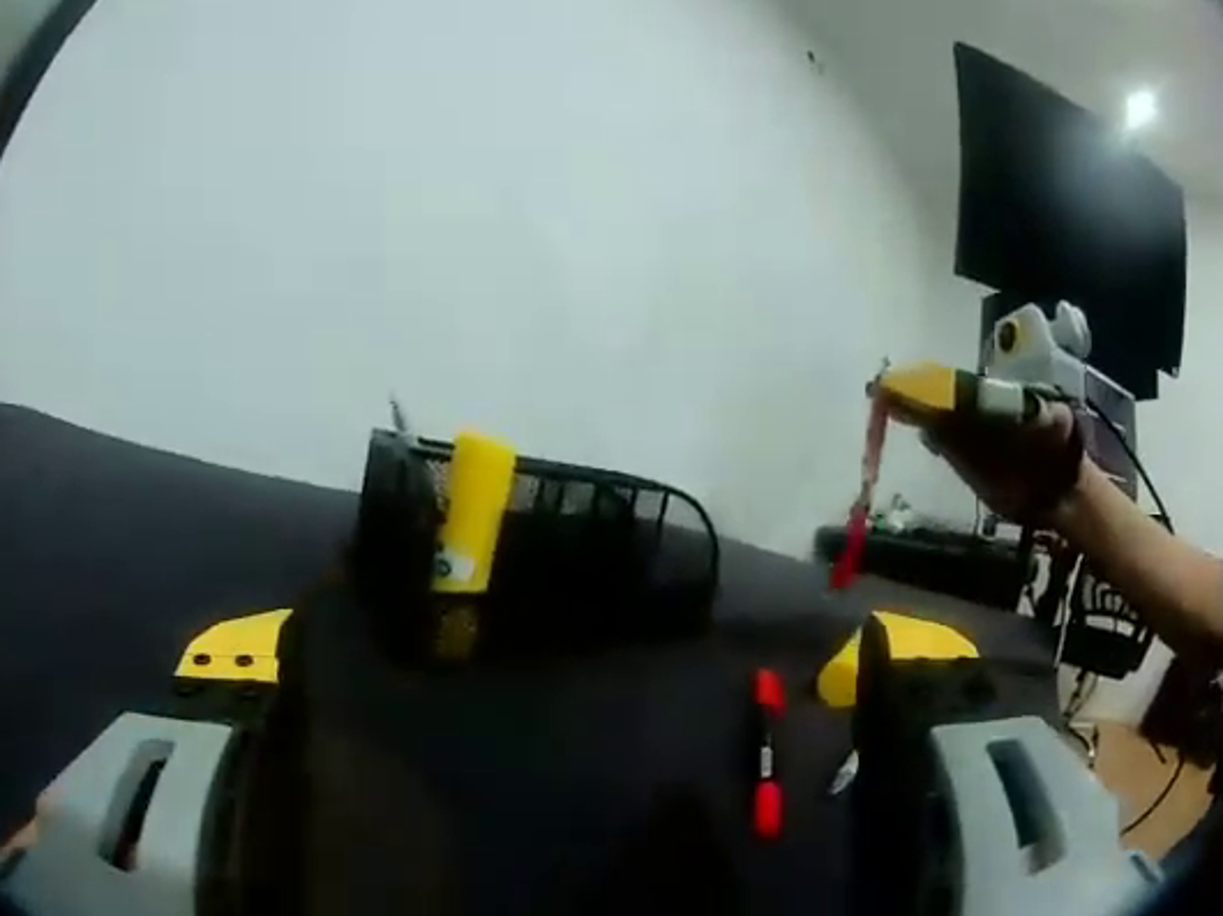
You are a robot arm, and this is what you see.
Q: Who's farther from the camera here, the white pen seen at 848,771 or the red pen seen at 857,520? Reply in plain English.
A: Of the white pen seen at 848,771 and the red pen seen at 857,520, the one farther from the camera is the red pen.
Q: Am I right that the yellow glue stick is wider than 1 centimeter? Return a boolean.
A: True
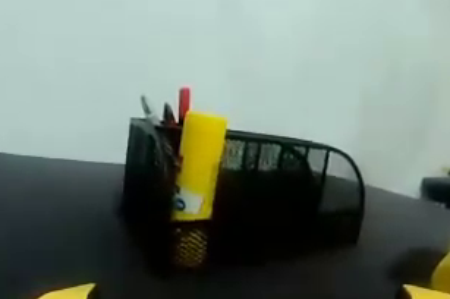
Q: Am I right that the smooth yellow glue stick is wider than 4 centimeters? Return a boolean.
A: False
